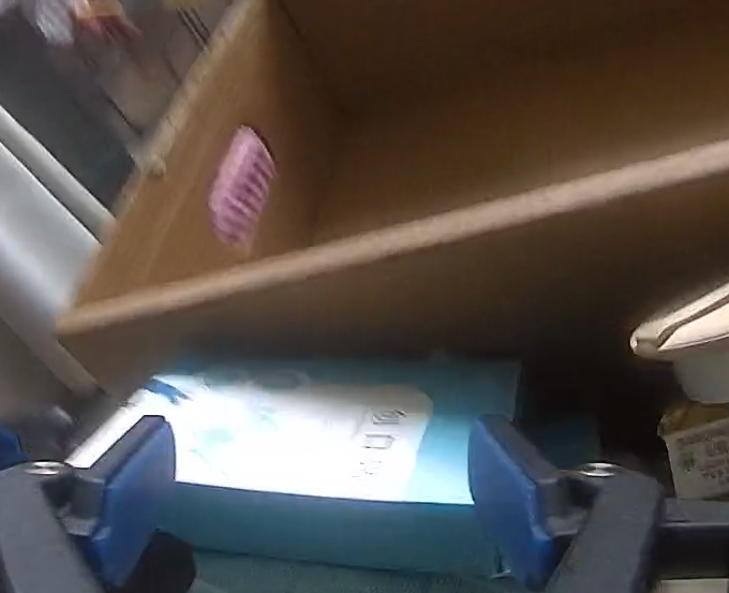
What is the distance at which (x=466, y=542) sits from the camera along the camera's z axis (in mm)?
150

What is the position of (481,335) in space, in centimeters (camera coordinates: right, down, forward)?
(3.1, 1.0, 20.9)

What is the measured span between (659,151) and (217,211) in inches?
7.64

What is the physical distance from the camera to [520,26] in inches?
16.29

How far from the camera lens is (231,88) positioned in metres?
0.367

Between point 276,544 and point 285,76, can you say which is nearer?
point 276,544

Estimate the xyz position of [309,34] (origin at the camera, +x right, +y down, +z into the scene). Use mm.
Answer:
(-31, -147, 435)

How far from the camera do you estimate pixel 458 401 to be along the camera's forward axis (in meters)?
0.185

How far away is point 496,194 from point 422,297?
0.565 feet

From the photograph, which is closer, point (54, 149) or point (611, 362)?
point (611, 362)

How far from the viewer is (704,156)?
161 millimetres

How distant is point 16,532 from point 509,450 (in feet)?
0.245

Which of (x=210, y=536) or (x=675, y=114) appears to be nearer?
(x=210, y=536)

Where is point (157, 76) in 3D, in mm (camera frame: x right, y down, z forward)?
(-513, -541, 1886)

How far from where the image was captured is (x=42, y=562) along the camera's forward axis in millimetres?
76

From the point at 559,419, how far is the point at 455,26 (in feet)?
0.927

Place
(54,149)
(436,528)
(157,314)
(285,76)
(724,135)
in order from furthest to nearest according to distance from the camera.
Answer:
(54,149)
(285,76)
(724,135)
(157,314)
(436,528)

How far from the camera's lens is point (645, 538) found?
87 mm

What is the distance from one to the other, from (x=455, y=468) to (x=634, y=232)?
2.63 inches

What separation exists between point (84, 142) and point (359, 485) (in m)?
1.478

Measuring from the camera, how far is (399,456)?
16.7cm

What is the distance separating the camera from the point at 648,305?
19.0cm

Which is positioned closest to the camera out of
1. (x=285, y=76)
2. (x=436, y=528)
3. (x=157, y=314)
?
(x=436, y=528)
